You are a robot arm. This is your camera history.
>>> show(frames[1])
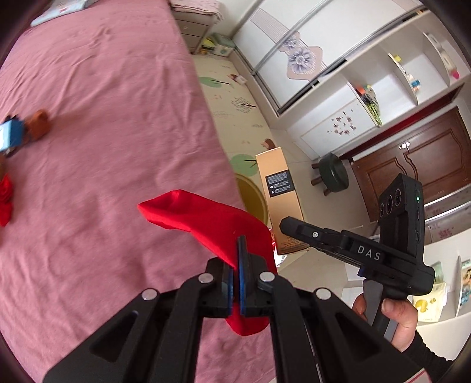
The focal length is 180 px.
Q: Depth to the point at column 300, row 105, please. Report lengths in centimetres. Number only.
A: 116.8
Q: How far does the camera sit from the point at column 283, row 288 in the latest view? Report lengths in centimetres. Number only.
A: 7.0
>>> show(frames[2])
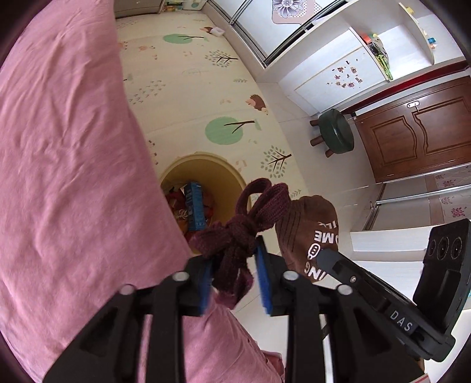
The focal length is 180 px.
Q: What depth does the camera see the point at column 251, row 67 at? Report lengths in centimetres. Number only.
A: 99.3
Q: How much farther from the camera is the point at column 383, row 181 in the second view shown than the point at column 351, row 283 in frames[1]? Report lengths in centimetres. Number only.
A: 46.8
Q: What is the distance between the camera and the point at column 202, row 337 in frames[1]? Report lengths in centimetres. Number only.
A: 22.9
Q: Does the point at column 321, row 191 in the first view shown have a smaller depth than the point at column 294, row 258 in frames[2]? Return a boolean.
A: False
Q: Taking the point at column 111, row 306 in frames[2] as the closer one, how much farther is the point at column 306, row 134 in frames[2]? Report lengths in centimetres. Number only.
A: 114.7
